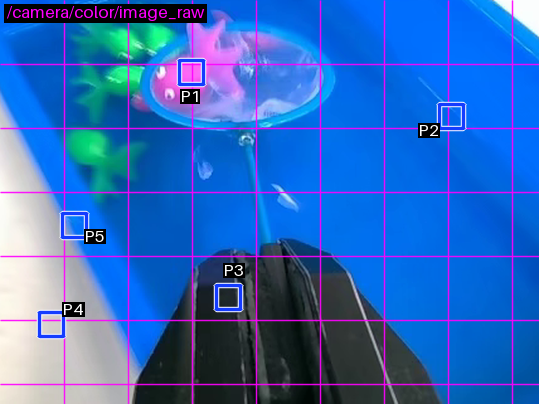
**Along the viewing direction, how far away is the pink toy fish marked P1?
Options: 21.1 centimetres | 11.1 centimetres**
21.1 centimetres

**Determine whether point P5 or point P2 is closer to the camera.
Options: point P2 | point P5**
point P5

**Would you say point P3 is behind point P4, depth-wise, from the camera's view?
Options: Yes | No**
No

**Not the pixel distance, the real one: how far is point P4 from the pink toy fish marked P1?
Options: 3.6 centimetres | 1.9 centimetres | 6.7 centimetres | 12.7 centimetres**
12.7 centimetres

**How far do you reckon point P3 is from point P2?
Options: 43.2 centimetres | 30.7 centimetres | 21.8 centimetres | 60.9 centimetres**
21.8 centimetres

